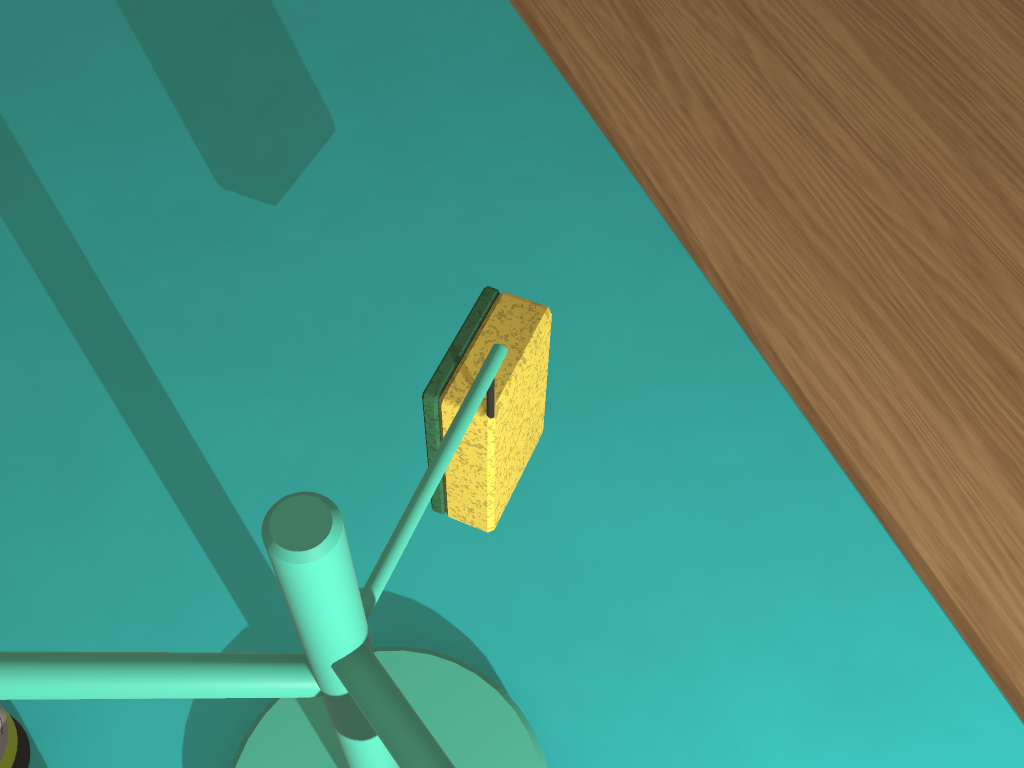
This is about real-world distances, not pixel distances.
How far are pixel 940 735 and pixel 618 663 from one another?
14.0cm

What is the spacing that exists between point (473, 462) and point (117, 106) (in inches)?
16.39

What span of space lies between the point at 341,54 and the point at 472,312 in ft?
1.240

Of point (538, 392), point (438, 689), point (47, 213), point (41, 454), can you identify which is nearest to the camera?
point (538, 392)

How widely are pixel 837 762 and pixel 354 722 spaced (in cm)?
23.8

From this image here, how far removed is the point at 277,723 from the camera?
466 mm

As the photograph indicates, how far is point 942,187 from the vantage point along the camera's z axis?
4.958 ft

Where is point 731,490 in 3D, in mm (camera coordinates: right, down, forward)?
(107, 52, 548)

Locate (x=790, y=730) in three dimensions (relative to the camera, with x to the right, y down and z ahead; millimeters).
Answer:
(120, 149, 482)

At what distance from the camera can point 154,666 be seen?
30.7 centimetres

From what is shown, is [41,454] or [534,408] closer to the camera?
[534,408]

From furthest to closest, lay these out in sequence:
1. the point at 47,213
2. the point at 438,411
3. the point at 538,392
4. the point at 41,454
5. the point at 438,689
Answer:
the point at 47,213 → the point at 41,454 → the point at 438,689 → the point at 538,392 → the point at 438,411

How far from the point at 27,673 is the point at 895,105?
1.545 meters

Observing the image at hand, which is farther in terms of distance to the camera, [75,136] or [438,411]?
[75,136]

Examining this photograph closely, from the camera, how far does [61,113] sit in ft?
2.265

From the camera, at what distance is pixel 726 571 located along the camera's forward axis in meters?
0.524

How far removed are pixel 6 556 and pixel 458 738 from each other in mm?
231

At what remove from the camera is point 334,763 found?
45.8cm

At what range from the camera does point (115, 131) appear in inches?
26.86

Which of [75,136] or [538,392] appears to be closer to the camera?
[538,392]

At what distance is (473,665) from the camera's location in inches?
19.53

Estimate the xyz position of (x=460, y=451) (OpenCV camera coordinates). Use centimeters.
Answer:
(-1.9, 2.5, 41.0)

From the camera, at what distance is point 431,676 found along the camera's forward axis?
47.9cm
